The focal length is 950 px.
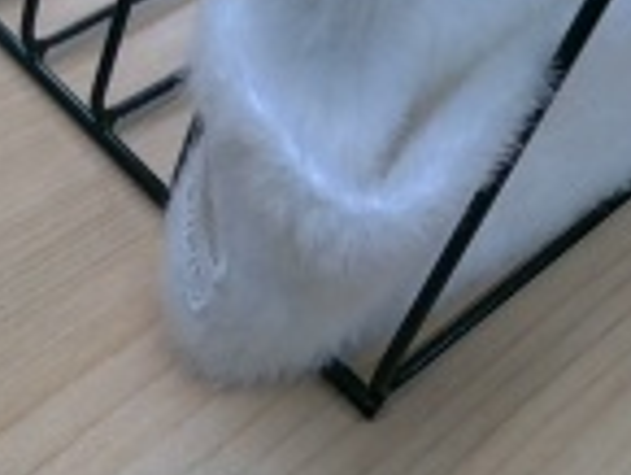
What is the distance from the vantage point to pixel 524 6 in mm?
144

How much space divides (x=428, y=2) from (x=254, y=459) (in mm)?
91

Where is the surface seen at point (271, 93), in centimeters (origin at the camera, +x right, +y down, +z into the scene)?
(-0.7, -2.1, 14.1)

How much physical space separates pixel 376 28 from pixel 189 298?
6.6cm

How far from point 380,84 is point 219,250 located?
42 millimetres

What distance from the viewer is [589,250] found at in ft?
0.69

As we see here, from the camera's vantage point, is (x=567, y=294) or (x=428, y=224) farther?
(x=567, y=294)

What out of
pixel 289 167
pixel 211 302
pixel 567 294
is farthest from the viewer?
pixel 567 294

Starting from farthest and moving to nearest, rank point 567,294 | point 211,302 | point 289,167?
point 567,294 > point 211,302 > point 289,167

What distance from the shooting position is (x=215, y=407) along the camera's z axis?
7.27 inches

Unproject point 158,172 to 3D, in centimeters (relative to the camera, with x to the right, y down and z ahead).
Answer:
(-3.7, -1.5, 22.0)

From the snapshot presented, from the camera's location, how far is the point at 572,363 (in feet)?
0.63

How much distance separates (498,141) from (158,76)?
0.373 ft

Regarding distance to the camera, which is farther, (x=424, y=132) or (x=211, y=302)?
(x=211, y=302)

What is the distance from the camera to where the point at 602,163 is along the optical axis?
20.1cm

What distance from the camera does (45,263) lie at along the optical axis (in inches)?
8.02

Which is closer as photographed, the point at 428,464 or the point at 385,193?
the point at 385,193

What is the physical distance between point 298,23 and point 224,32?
0.01 metres

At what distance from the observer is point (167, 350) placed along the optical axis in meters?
0.19

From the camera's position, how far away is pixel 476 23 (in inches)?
5.59

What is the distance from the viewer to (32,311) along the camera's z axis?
197 mm

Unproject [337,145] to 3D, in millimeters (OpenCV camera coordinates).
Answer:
(3, -14, 144)

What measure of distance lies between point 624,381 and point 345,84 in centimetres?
9.2
